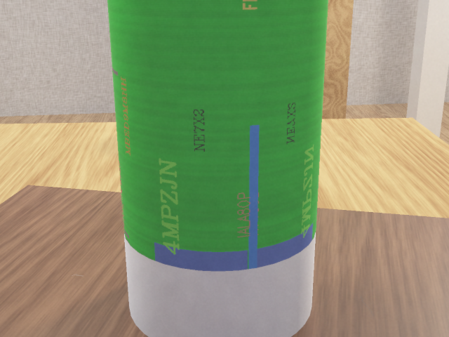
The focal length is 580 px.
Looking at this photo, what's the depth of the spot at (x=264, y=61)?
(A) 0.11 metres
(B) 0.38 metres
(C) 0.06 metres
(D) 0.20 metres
(D)
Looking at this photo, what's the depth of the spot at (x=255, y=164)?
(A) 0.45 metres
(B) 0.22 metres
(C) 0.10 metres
(B)
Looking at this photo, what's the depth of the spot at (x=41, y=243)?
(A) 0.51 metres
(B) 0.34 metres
(B)
